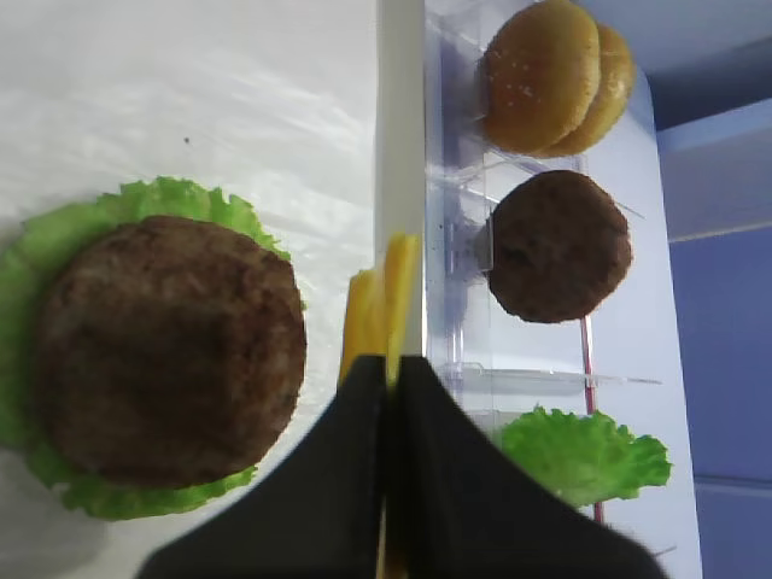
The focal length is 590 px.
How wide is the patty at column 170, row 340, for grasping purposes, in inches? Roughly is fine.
Around 3 in, I'd say.
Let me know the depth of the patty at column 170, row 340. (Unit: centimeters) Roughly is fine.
It's about 19 cm away.
